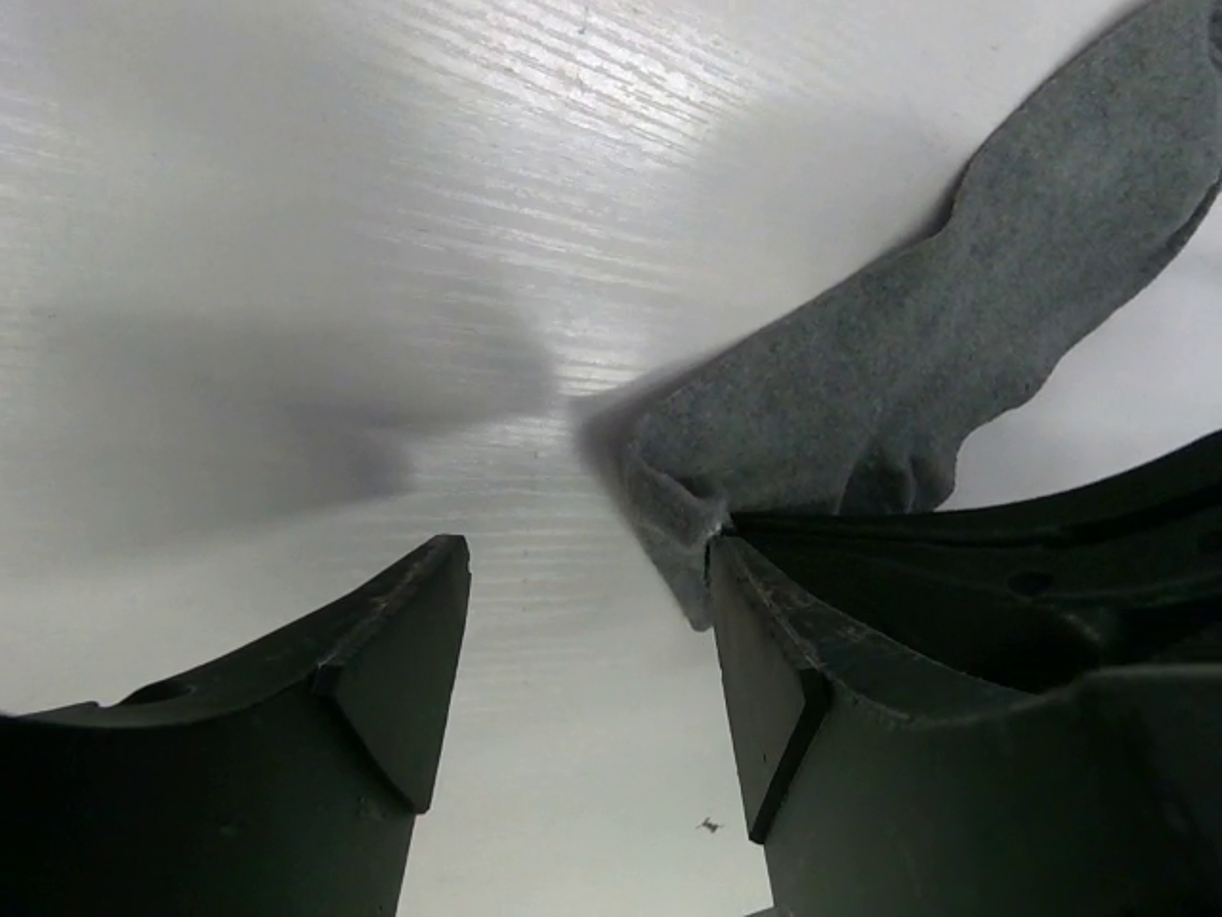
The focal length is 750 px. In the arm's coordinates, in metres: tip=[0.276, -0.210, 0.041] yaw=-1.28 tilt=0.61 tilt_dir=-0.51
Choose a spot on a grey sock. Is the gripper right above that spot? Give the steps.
Grey sock: pixel (846, 405)
Spot straight below the gripper: (527, 480)
Gap right in the picture ≈ 0.095 m
Gap up in the picture ≈ 0.002 m
Picture right, in the arm's axes = (cos(yaw), sin(yaw)) = (cos(-1.28), sin(-1.28)) = (0.287, -0.958)
Picture up, in the arm's axes = (-sin(yaw), cos(yaw)) = (0.958, 0.287)
Move = gap right × picture right + gap up × picture up = 0.095 × (0.287, -0.958) + 0.002 × (0.958, 0.287) = (0.029, -0.090) m
Target = tip + move = (0.276, -0.210) + (0.029, -0.090) = (0.305, -0.300) m
Distance to move = √(0.029² + (-0.090)²) = 0.095 m
Lined up (within 0.02 m)? 0.095 ≥ 0.02, so no
